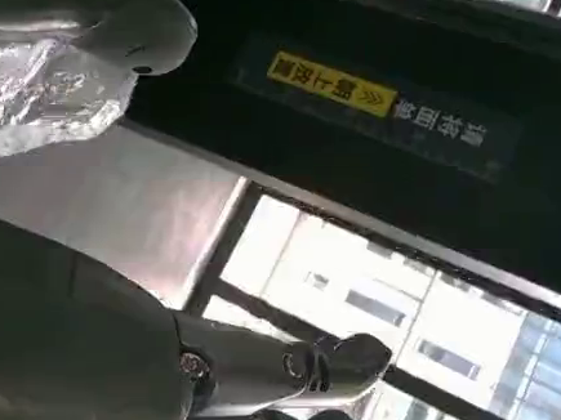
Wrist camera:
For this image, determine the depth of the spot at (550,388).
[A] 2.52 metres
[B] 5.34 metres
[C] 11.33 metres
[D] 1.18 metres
[A] 2.52 metres
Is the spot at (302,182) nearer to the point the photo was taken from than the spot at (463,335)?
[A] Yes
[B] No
[A] Yes
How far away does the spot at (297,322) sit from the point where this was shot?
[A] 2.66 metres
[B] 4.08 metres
[A] 2.66 metres
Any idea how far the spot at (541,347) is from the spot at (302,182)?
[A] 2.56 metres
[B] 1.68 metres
[A] 2.56 metres
